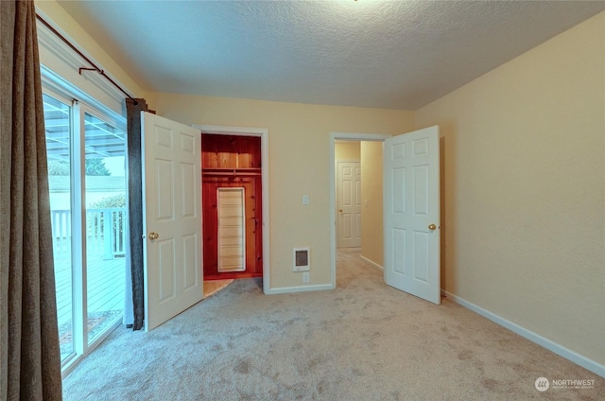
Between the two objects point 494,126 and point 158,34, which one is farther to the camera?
point 494,126

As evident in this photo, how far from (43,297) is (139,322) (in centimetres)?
137

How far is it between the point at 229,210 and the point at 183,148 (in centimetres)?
138

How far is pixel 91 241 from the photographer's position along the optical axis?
7.86 feet

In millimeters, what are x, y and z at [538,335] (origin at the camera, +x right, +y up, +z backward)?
(1898, -1084, -2016)

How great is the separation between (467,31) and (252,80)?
182 cm

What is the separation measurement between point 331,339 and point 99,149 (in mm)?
2605

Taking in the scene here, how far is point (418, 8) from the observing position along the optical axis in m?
1.54

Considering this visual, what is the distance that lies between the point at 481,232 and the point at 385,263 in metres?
1.23

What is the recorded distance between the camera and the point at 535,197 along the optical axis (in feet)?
6.63

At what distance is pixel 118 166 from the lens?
2396 mm

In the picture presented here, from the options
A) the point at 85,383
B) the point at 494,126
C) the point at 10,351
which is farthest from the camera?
the point at 494,126

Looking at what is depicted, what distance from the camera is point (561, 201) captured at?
1.85m

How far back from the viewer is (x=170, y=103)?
2828 mm

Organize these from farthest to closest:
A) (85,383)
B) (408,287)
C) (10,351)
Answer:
(408,287)
(85,383)
(10,351)

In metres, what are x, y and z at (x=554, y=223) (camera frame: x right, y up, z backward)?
(1.91, -0.18, -1.90)

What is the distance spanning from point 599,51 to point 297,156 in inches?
100.0

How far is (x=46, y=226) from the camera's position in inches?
43.7

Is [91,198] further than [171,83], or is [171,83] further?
[171,83]

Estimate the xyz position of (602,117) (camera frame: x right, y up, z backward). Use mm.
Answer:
(1957, 539, -1633)

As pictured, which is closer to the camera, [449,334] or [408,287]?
[449,334]

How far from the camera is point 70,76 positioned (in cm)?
160

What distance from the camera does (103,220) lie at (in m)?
2.55
